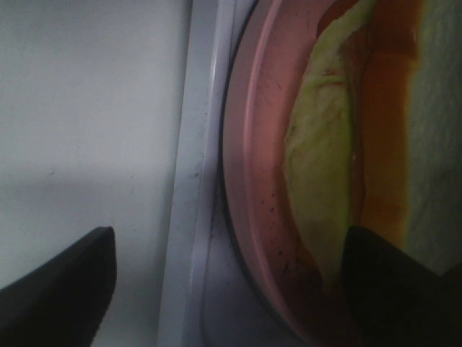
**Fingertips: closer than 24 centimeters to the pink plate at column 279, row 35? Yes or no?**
Yes

